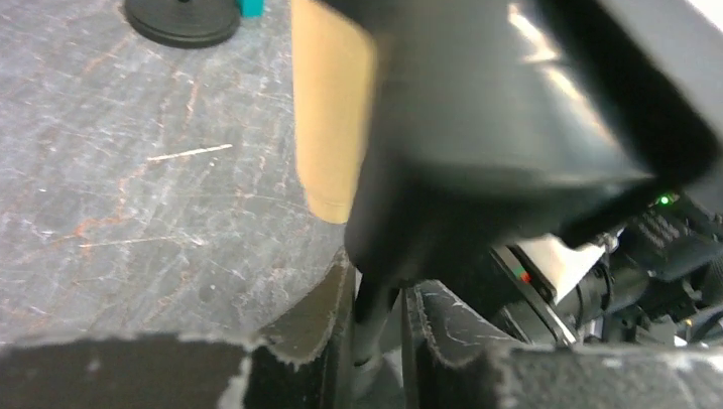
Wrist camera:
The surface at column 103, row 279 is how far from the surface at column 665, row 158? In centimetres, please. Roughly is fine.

Roughly 34 centimetres

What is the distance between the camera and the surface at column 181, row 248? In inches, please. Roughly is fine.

Roughly 13 inches

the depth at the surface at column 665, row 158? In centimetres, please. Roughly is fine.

Roughly 6 centimetres

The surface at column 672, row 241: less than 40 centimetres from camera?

Yes

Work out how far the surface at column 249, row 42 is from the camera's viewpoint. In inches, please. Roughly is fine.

Roughly 19 inches

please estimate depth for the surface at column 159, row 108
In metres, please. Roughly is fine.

Roughly 0.41 metres

